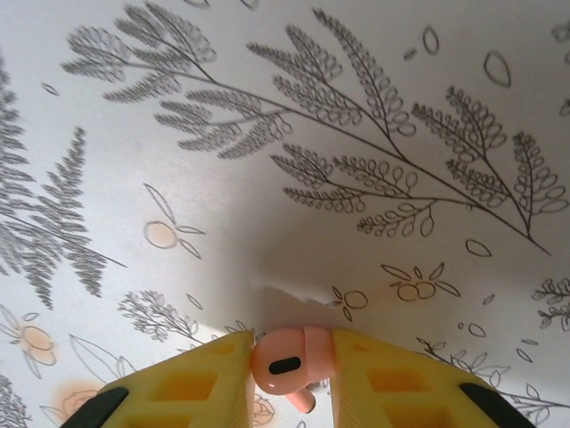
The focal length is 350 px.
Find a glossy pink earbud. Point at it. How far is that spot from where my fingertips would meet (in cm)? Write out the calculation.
Where the fingertips would meet: at (292, 346), depth ≈ 9.3 cm
Glossy pink earbud: at (291, 358), depth ≈ 8.8 cm
Ahead = object depth - fingertip depth = 8.8 - 9.3 = -0.5 cm
Right of the fingertips ≈ 0.0 cm
Down from the fingertips ≈ 0.1 cm
Total distance = √(ahead² + right² + down²) = √((-0.5)² + 0.0² + 0.1²) = 0.5 cm
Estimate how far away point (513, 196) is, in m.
0.071
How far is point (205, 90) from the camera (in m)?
0.072
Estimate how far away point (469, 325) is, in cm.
8.6
